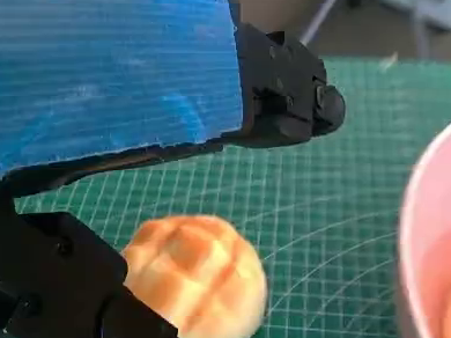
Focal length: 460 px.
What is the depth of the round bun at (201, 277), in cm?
22.4
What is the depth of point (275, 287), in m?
0.26
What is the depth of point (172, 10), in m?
0.07
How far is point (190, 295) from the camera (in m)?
0.20
